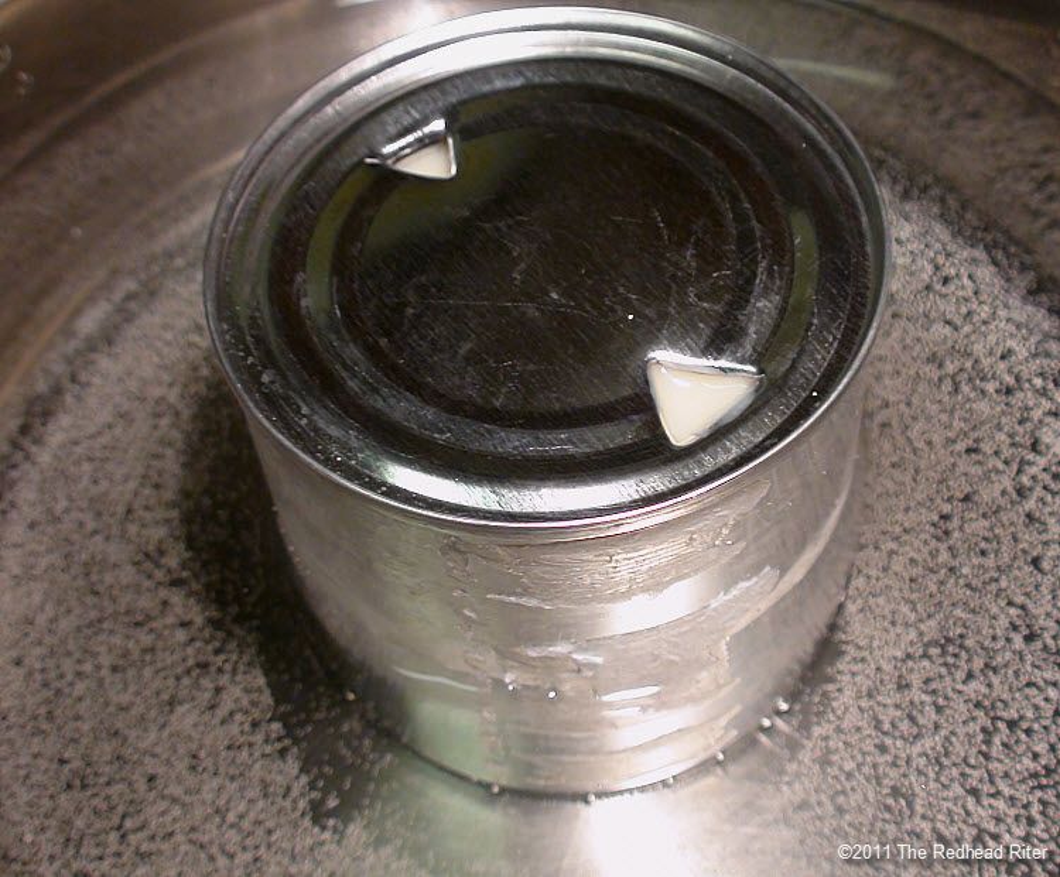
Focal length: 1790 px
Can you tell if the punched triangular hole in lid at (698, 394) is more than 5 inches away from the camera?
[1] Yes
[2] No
1
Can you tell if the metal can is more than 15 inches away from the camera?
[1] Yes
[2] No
2
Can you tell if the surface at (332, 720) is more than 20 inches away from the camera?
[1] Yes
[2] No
2
